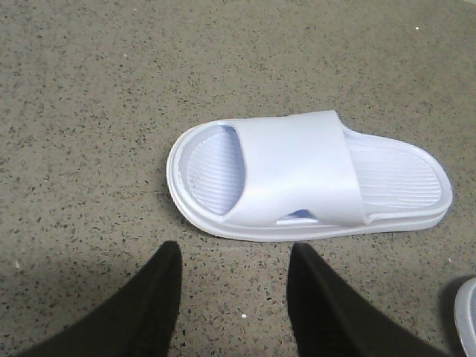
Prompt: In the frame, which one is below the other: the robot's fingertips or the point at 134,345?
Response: the point at 134,345

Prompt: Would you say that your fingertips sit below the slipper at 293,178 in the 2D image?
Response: yes

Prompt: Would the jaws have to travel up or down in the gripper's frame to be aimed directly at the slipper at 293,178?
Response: down

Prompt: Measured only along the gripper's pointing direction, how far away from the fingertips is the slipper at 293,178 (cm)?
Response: 12.5 cm

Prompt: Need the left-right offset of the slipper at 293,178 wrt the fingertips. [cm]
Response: 3.8 cm right

